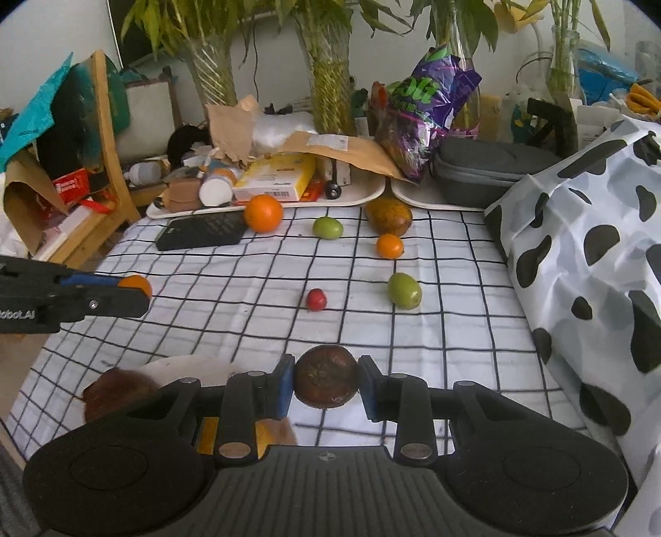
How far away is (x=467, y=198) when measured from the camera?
0.355 metres

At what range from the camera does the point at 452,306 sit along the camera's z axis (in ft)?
0.918

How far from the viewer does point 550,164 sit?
0.314 metres

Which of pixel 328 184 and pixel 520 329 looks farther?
pixel 328 184

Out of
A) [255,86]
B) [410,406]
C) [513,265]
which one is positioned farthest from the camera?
[255,86]

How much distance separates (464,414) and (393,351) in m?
0.190

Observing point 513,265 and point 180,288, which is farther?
point 180,288

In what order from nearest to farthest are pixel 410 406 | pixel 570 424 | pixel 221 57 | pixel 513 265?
pixel 410 406 < pixel 570 424 < pixel 513 265 < pixel 221 57

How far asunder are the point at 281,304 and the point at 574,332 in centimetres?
28.4

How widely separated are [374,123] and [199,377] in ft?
2.468

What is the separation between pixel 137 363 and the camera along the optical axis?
27.4cm

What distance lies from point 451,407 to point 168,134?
3.684 ft

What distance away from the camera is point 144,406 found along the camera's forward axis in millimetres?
71

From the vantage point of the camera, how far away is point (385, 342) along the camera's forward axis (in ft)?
0.865

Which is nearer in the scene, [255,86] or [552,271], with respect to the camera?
[552,271]

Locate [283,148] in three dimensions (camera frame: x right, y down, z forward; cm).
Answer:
(-6.0, -18.9, 38.9)

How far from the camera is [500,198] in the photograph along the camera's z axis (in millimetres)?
326

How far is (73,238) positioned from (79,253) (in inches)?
1.80

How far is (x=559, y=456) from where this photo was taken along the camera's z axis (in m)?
0.043

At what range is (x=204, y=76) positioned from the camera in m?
0.453

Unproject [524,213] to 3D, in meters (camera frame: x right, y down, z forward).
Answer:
(0.216, -0.082, 0.283)

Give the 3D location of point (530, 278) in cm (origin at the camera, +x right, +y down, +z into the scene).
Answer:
(19.6, -0.9, 25.3)

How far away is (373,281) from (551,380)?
0.669ft
